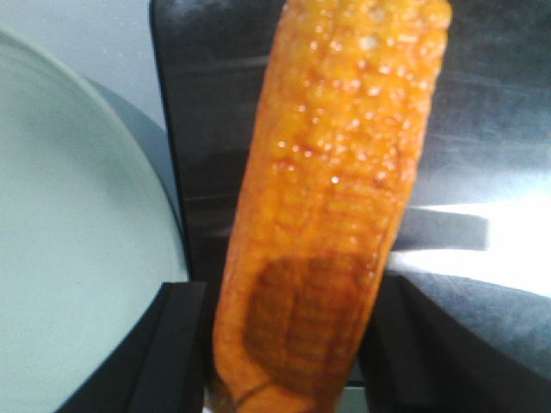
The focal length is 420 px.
From where this photo was taken, how far away is point column 403, row 13?
A. 0.081 metres
B. 0.172 metres
C. 0.364 metres
A.

Figure out the depth difference between point column 34, row 184 and the closer point column 326, row 401
A. 0.084 metres
B. 0.752 metres
C. 0.363 metres
D. 0.175 metres
A.

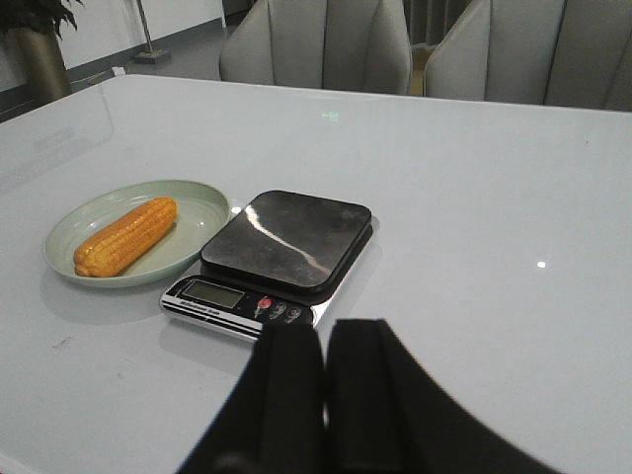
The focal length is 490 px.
From where this photo was taken, how far away is point column 156, row 90?
A. 1.045 metres
B. 2.272 metres
A.

Figure out the depth difference between point column 477, row 170 and the closer point column 488, row 422
A. 0.155 metres
B. 0.302 metres
B.

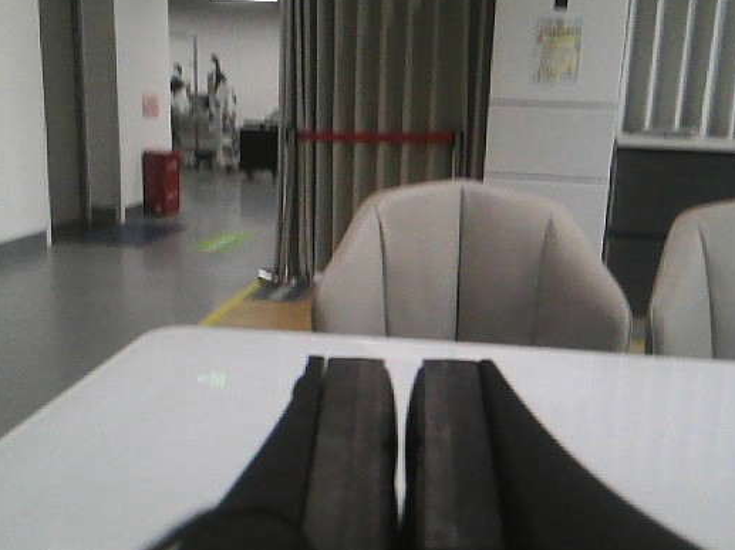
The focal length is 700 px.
From where this photo was taken, how far away is point column 349, row 292?
A. 2.470 metres
B. 1.634 metres
C. 1.081 metres
C.

Figure out the depth difference between point column 684, row 223 and the closer point column 390, row 508
A. 0.536 metres
B. 0.381 metres
C. 0.754 metres
D. 1.061 metres
D.

